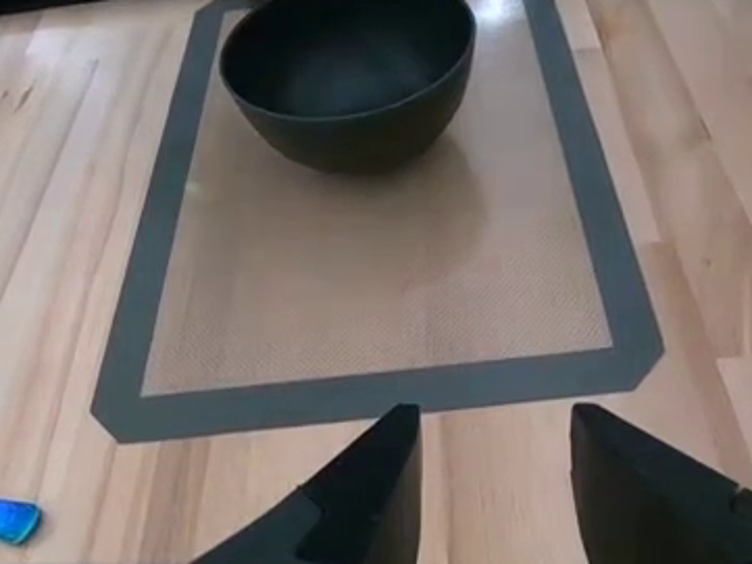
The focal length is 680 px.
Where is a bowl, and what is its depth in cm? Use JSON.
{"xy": [351, 63], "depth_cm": 45.3}
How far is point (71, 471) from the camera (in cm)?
33.0
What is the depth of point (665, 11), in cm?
50.5
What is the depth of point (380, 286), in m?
0.379
